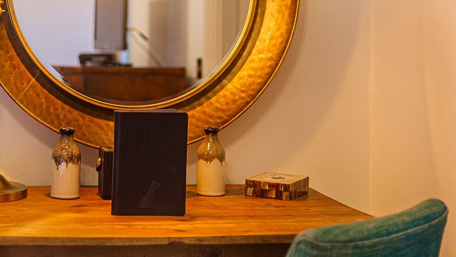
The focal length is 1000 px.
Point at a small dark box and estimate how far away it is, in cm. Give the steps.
Location: (104, 171)
Endpoints: (104, 146), (104, 199)
Apparent size = 199 - 146 = 53 px
True size ~ 11.3 cm
Depth = focal length * true size / apparent size = 1000 * 11.3 / 53 = 213.2 cm
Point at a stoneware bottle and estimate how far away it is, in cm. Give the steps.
Location: (65, 167)
Endpoints: (64, 198), (67, 127)
Apparent size = sqrt((67 - 64)**2 + (198 - 127)**2) = 71 px
True size ~ 15.2 cm
Depth = focal length * true size / apparent size = 1000 * 15.2 / 71 = 214.1 cm
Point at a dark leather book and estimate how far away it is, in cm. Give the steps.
Location: (150, 163)
Endpoints: (145, 215), (152, 110)
Apparent size = sqrt((152 - 145)**2 + (215 - 110)**2) = 105 px
True size ~ 21.4 cm
Depth = focal length * true size / apparent size = 1000 * 21.4 / 105 = 203.8 cm
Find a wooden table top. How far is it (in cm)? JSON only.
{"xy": [133, 229], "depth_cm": 192.4}
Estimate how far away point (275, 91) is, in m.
2.443
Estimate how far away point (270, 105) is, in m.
2.440
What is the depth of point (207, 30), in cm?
236.0
